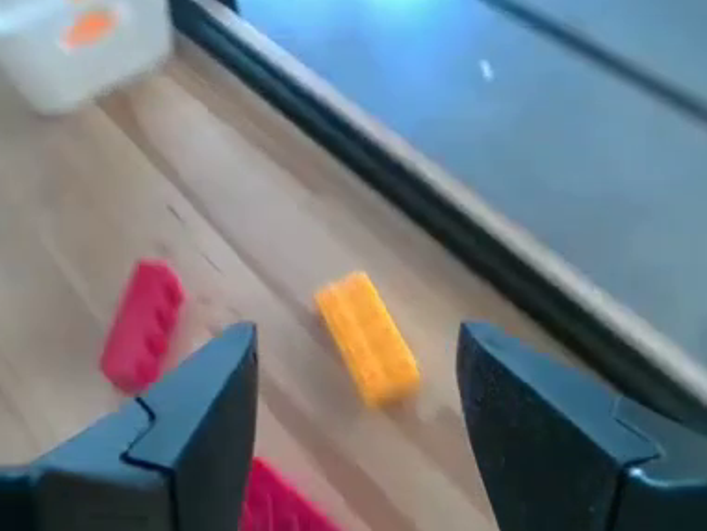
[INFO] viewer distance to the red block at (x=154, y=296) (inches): 12.6
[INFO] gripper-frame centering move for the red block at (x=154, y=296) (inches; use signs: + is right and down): (-3.7, 3.3)
